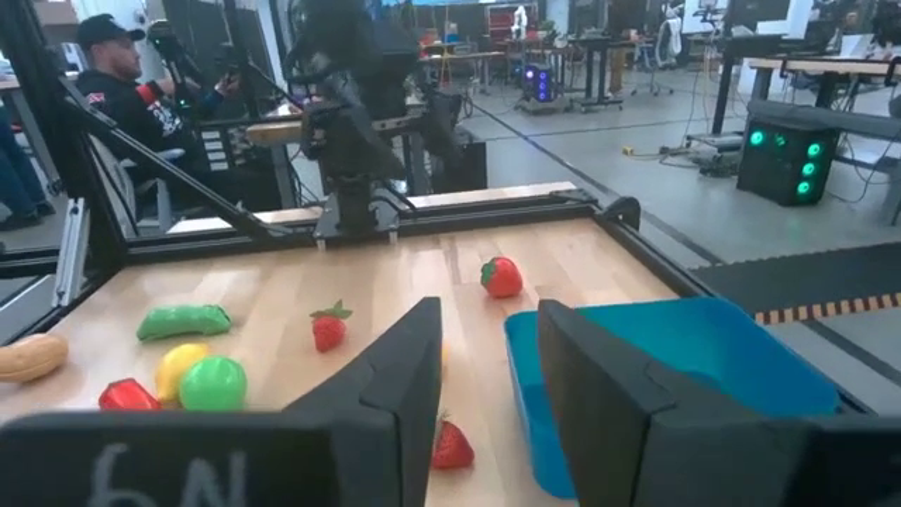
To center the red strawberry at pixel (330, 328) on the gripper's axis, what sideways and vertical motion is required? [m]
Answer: 0.130 m left; 0.173 m down.
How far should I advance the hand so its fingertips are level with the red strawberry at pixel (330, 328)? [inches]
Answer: 11.8 in.
